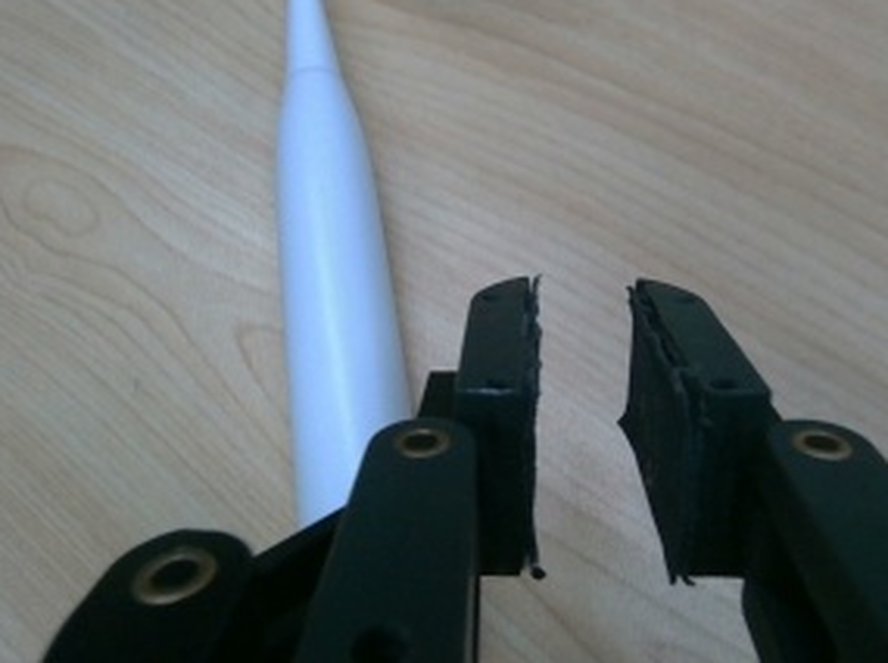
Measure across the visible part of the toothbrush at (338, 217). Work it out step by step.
Real size ≈ 2.3 cm
Opposite edges: (280, 222), (379, 215)
Size in pixels = √((379 − 280)² + (222 − 215)²) = 99 px
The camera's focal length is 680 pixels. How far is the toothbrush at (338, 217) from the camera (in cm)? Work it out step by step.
Distance = focal length × real size / size in pixels = 680 × 2.3 / 99 = 15.8 cm
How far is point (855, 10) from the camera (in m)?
0.213
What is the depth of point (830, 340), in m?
0.165
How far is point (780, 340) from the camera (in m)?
0.165
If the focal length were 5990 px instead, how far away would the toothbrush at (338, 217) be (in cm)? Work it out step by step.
Distance = focal length × real size / size in pixels = 5990 × 2.3 / 99 = 139.2 cm
